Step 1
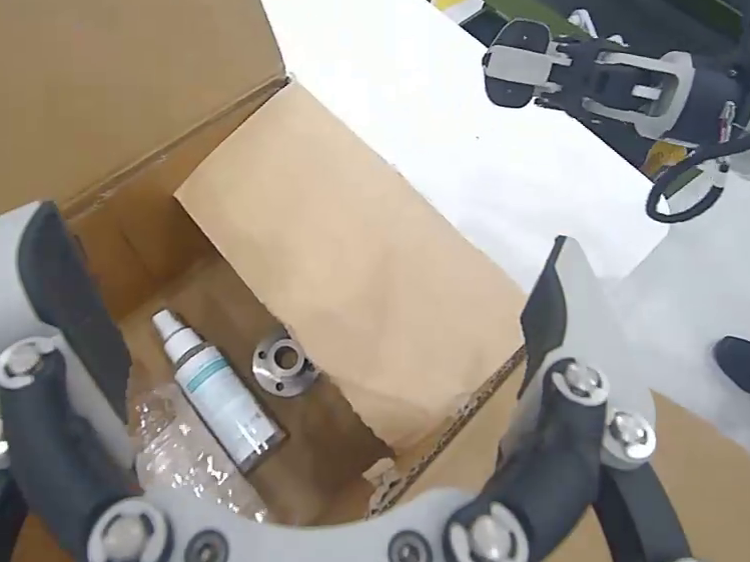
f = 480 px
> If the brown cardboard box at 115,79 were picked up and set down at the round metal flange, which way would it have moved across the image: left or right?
Right.
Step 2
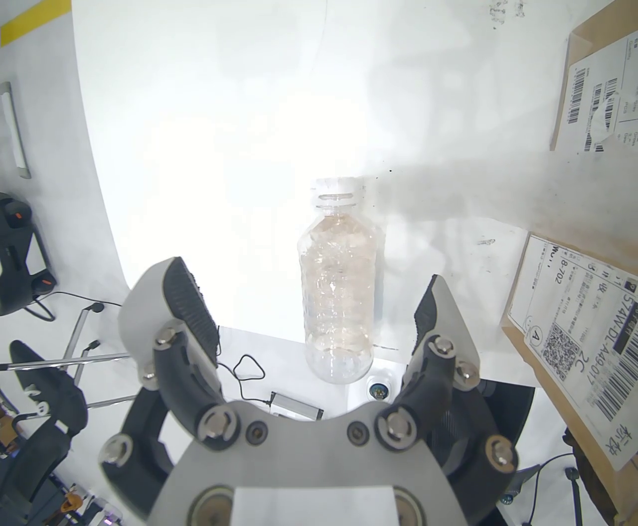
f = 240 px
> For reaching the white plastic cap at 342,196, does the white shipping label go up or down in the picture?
Up.
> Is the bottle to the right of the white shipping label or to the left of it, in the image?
Left.
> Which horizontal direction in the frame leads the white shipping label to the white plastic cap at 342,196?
Left.
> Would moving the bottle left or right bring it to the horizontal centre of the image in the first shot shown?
Right.
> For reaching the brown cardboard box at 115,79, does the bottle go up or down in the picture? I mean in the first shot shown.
Up.
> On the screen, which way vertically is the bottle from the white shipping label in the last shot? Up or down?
Up.
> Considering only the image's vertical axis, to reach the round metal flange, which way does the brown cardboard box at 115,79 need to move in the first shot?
Down.
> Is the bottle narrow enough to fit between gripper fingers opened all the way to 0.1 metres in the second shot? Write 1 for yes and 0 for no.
1
